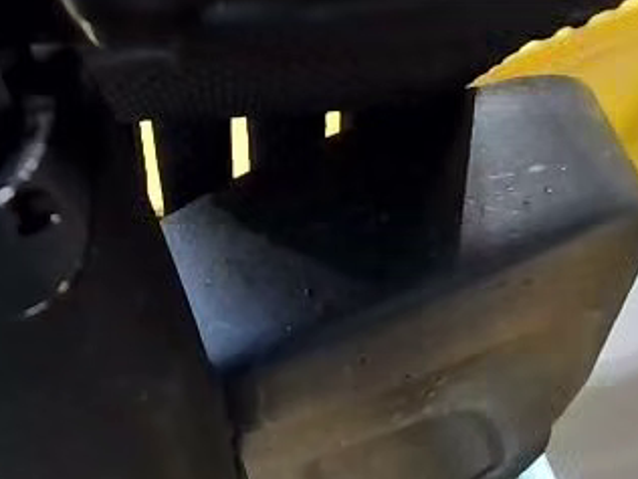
Please compare pixel (540, 237) and pixel (41, 471) and say which is nearer to the camera.

pixel (41, 471)

closer one? pixel (59, 247) / pixel (219, 459)

pixel (59, 247)

If I'm looking through this camera, how far away is pixel (550, 100), in cm?

around 9.1 cm

Taking pixel (33, 451) as the reference, how far behind it is pixel (564, 104) in depth, in cm?

around 3.4 cm

